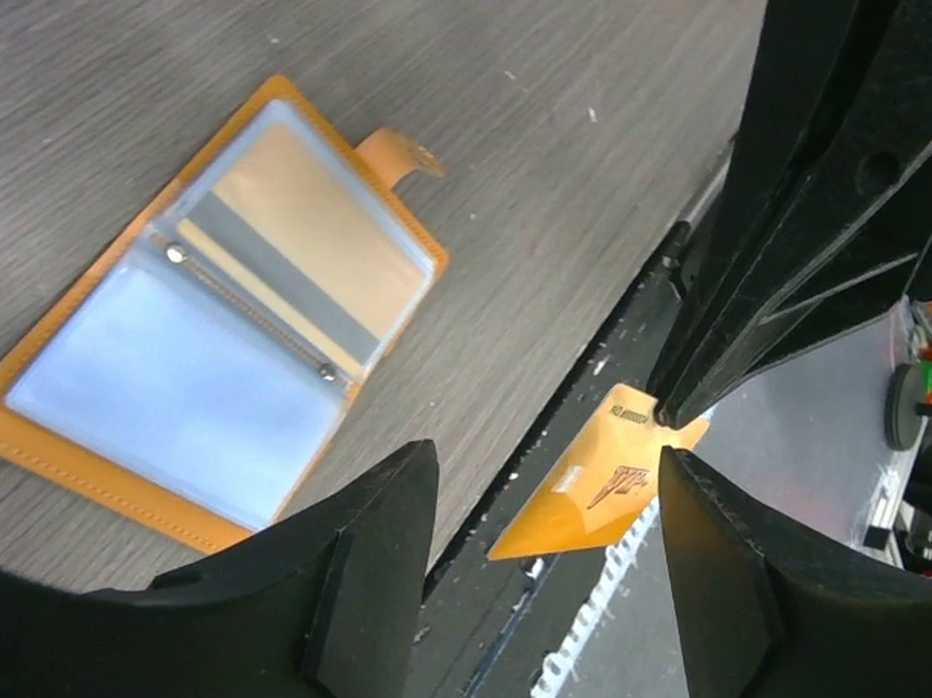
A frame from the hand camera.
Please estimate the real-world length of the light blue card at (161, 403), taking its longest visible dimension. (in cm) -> Roughly 9cm
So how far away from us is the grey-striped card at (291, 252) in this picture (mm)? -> Roughly 248mm
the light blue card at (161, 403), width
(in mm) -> Roughly 63mm
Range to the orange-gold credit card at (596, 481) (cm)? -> Roughly 17cm
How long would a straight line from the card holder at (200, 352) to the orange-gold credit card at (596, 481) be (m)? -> Roughly 0.15m
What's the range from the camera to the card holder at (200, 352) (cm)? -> Roughly 23cm
